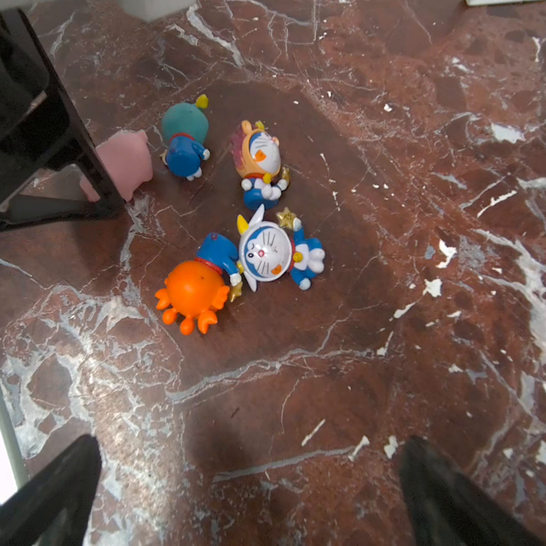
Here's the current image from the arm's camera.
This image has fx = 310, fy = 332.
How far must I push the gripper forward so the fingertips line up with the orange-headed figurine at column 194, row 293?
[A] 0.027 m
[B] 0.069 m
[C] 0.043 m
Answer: [B] 0.069 m
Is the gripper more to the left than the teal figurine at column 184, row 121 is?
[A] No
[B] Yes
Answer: [A] No
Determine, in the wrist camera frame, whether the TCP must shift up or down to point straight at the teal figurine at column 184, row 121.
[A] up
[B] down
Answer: [A] up
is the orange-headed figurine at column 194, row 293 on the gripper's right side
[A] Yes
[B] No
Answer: [B] No
